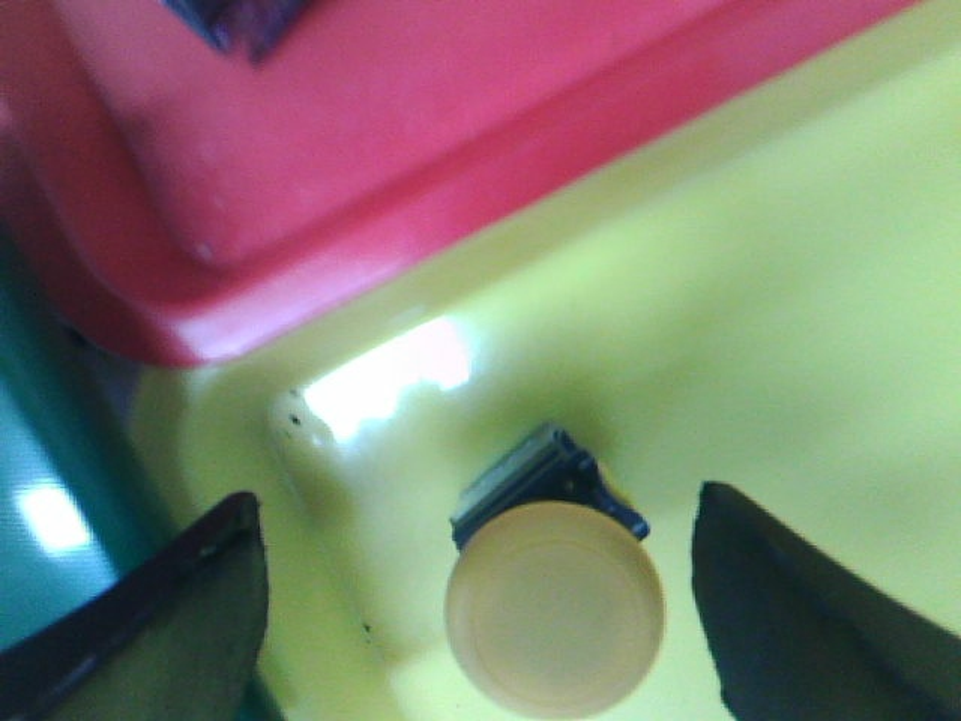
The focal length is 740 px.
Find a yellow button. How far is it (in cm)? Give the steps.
Location: (554, 609)
Endpoints: (446, 609), (664, 609)
Span in pixels = 664 - 446 = 218 px
Physical span ≈ 3.8 cm
Distance = focal length · physical span / span in pixels = 740 · 3.8 / 218 = 12.9 cm
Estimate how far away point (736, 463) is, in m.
0.201
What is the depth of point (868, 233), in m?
0.195
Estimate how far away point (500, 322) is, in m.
0.202
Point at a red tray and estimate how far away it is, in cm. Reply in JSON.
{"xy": [302, 135], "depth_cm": 20.1}
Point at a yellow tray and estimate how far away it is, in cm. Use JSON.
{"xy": [781, 301], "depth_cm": 19.8}
